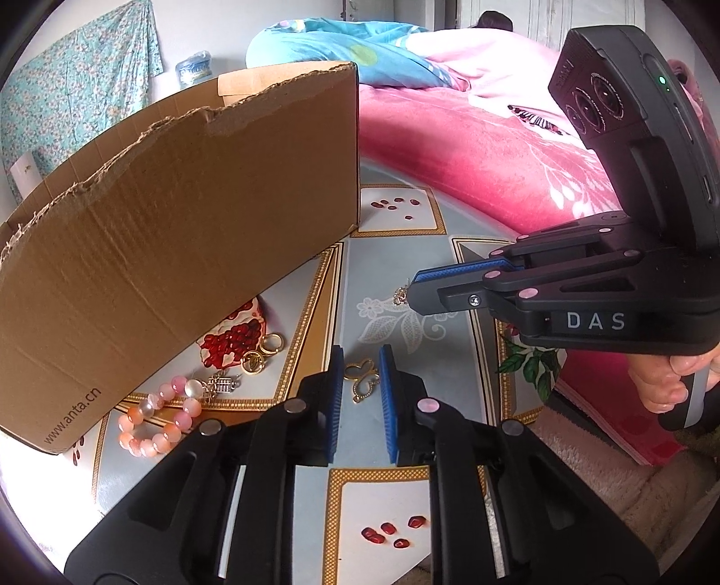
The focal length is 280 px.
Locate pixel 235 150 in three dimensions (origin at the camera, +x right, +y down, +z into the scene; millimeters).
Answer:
(-53, -57, 98)

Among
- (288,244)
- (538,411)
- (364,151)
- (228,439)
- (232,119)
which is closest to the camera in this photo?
(228,439)

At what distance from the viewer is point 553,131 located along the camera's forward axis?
0.330m

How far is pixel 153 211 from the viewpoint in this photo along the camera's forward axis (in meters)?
0.084

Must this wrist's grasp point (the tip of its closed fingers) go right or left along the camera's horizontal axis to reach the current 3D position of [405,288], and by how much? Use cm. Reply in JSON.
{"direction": "right", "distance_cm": 2.6}

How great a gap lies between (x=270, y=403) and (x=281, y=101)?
13.9 cm

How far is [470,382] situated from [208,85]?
359 mm

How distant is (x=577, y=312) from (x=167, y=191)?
0.153 metres

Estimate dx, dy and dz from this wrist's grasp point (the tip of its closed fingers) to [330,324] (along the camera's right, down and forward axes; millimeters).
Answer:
(-17, -14, 17)

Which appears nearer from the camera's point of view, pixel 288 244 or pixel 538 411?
pixel 538 411

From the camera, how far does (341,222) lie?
0.589 feet

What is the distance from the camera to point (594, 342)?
64 mm

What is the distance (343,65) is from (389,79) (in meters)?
0.411

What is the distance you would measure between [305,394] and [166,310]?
8.7 cm

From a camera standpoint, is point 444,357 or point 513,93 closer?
point 444,357

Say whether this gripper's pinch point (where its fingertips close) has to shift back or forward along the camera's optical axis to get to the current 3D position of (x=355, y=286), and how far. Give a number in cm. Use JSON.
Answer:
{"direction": "forward", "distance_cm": 3.4}

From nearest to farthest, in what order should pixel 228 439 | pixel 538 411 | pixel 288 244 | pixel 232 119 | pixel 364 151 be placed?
pixel 228 439 → pixel 232 119 → pixel 538 411 → pixel 288 244 → pixel 364 151

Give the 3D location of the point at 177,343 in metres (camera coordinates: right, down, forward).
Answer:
(-0.105, 0.032, 0.129)

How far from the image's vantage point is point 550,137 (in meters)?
0.303

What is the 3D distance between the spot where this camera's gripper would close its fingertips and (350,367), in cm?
0.7

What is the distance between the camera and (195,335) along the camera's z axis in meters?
0.137

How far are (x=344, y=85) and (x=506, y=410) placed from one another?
7.17 inches

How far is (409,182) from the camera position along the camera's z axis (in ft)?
0.799

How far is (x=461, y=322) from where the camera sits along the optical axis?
0.146 meters

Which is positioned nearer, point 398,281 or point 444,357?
point 444,357

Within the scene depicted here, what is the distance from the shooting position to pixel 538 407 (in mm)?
111

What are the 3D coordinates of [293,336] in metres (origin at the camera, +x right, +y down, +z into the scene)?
(-0.037, 0.027, 0.143)
